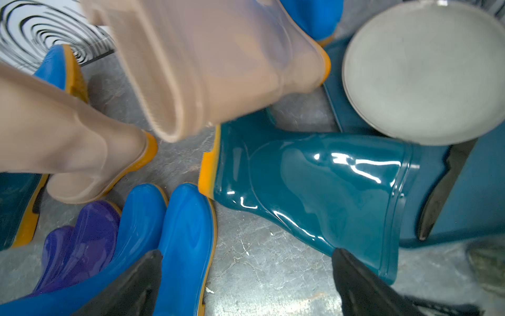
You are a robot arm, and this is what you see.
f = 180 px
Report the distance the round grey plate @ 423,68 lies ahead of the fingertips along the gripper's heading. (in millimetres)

Something like 224mm.

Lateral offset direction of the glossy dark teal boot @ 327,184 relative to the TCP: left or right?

Should be right.

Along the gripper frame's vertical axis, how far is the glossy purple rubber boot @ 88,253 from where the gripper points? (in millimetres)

Move 180mm down.

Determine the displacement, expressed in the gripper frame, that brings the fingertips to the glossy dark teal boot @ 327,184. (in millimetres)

Go 106mm right, 49mm down and 135mm forward.

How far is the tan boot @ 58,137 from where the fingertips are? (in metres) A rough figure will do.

0.28m in a straight line.

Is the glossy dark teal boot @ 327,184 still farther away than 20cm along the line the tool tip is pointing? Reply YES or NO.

NO

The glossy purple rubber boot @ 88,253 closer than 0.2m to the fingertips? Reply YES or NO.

NO

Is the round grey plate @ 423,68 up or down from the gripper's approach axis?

It's up.

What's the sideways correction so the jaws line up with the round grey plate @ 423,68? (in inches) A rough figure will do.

Looks like 10in right.

